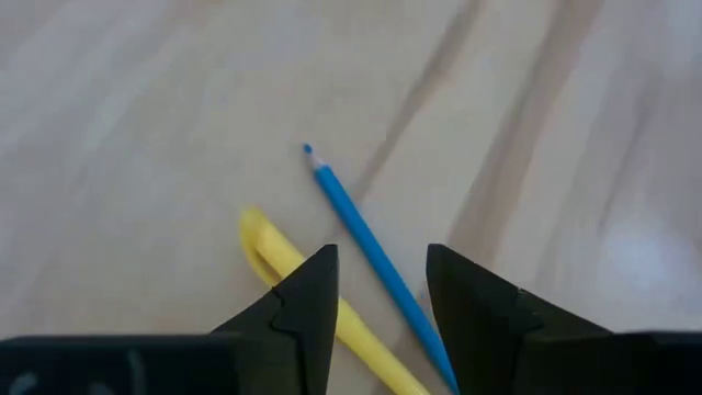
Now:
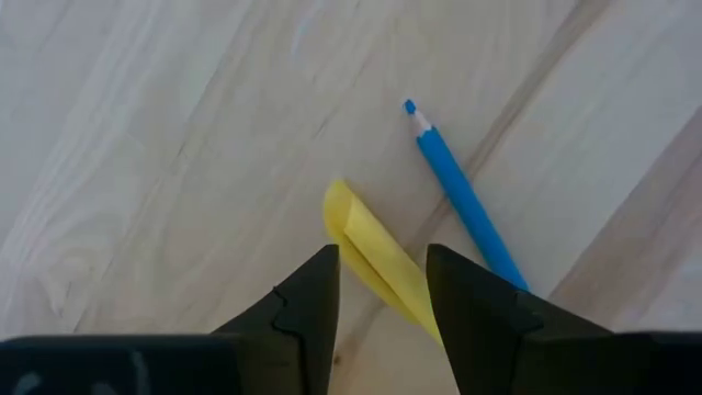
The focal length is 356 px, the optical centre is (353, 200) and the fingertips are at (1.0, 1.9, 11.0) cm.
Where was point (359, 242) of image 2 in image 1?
[271, 259]
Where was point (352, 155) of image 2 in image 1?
[260, 186]
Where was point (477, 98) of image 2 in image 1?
[355, 144]
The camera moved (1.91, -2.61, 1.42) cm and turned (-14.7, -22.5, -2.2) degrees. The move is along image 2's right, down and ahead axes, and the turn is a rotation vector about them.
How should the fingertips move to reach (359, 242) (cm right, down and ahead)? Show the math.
Match in image 1: (271, 259)
Lens distortion: small
With the camera's turn undone = (271, 259) rotated by (14.7, 22.5, 2.2) degrees = (413, 165)
Parallax in y = 165 - 242 = -77 px
Pixels from centre = 165 - 200 = -35 px
Depth = (focal length * move down - pixels from centre * move ahead) / parallax = (356 * (-2.61) - (-35) * 1.42) / (-77) = (-929.16 - (-49.7)) / (-77) = -879.46 / (-77) = 11.4 cm
Right of the camera = (x - centre x) * depth / focal length = (359 - 353) * 11.4 / 356 = 0.2 cm
Down from the camera = (y - centre y) * depth / focal length = (242 - 200) * 11.4 / 356 = 1.3 cm
Offset = (right, down, depth) - fingertips = (0.2, 1.3, 11.4) - (1.0, 1.9, 11.0) = (-0.8, -0.6, 0.4) cm
Would the fingertips close on that exact spot? maybe
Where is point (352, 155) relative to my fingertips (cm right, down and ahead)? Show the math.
Match in image 1: (260, 186)
Lens distortion: small
With the camera's turn undone = (260, 186) rotated by (14.7, 22.5, 2.2) degrees = (404, 91)
Parallax in y = 91 - 155 = -64 px
Pixels from centre = 91 - 200 = -109 px
Depth = (focal length * move down - pixels from centre * move ahead) / parallax = (356 * (-2.61) - (-109) * 1.42) / (-64) = (-929.16 - (-154.78)) / (-64) = -774.38 / (-64) = 12.1 cm
Right of the camera = (x - centre x) * depth / focal length = (352 - 353) * 12.1 / 356 = 0.0 cm
Down from the camera = (y - centre y) * depth / focal length = (155 - 200) * 12.1 / 356 = -1.5 cm
Offset = (right, down, depth) - fingertips = (0.0, -1.5, 12.1) - (1.0, 1.9, 11.0) = (-1.0, -3.4, 1.1) cm
Would the fingertips close on that exact spot? no
